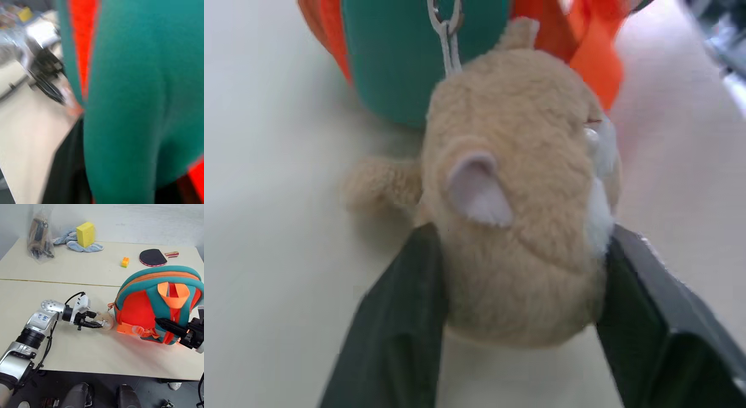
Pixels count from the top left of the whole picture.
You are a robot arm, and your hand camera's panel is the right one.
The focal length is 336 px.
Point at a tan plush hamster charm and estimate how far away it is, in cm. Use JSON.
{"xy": [531, 199], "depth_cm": 7.5}
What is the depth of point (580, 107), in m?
0.087
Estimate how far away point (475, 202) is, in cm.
7.4
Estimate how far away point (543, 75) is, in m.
0.086
